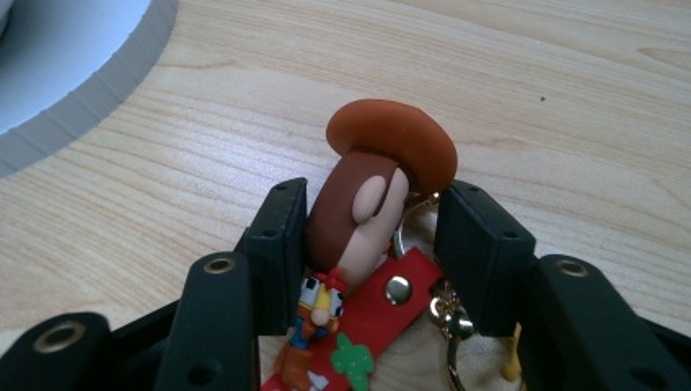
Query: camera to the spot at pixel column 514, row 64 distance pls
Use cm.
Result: 14.0
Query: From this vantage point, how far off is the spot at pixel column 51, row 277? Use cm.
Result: 10.5
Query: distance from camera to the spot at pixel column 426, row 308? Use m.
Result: 0.099
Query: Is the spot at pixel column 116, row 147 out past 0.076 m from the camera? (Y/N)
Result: Y
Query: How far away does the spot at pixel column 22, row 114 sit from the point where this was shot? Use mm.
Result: 113
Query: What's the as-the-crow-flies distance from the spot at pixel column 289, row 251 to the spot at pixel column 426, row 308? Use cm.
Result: 4.9
